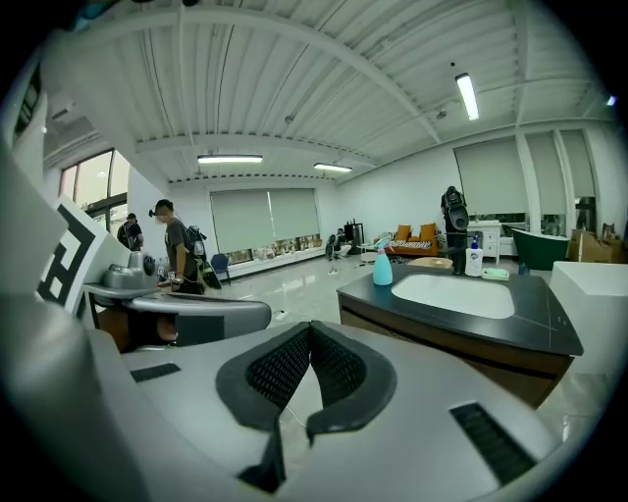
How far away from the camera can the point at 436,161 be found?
262.8cm

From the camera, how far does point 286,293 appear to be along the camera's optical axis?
8.114ft

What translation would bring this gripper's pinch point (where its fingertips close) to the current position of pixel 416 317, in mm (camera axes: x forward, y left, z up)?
(223, -283, -131)

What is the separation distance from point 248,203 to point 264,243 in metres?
1.280

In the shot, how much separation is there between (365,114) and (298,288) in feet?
10.685

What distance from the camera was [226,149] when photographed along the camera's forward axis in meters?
2.305

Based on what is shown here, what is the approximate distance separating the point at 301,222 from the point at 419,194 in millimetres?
3579

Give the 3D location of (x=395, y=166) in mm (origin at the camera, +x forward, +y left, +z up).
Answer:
(3498, -2294, 2299)

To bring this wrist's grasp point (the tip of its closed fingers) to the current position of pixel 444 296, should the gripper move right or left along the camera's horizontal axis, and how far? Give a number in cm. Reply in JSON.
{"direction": "right", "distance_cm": 45.0}

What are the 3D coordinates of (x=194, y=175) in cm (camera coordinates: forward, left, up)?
(290.2, 296.7, 182.5)

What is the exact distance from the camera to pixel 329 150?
9.624 feet

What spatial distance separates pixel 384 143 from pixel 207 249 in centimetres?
519.6

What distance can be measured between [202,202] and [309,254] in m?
3.543

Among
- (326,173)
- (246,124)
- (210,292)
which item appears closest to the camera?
(246,124)

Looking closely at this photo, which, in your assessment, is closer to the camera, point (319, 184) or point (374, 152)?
point (374, 152)

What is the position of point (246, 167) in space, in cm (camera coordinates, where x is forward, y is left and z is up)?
(326.4, 167.0, 205.1)

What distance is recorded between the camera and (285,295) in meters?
2.384

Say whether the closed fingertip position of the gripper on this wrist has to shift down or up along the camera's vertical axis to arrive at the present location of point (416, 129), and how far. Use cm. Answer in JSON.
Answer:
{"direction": "up", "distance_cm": 254.1}

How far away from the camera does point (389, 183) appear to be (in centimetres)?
380.7

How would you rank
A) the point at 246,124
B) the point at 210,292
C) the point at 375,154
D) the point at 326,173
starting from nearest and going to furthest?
the point at 246,124, the point at 210,292, the point at 375,154, the point at 326,173

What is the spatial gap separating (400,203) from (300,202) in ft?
10.163

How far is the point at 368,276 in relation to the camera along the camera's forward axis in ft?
2.270

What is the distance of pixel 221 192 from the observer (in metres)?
3.601

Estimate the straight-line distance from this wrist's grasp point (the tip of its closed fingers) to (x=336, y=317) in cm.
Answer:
168.5

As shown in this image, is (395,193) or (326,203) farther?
(326,203)

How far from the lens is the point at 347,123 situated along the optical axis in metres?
2.133
